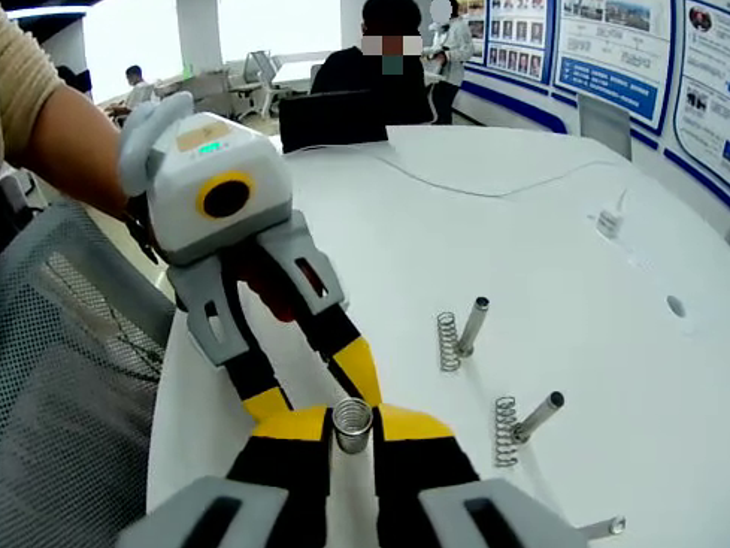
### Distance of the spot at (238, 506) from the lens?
4.7 cm.

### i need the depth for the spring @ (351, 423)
11.9 cm.

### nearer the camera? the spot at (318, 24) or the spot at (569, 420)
The spot at (569, 420).

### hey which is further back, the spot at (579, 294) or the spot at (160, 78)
The spot at (160, 78).

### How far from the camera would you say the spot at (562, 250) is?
35.1 cm.

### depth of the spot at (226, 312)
15.2 cm.

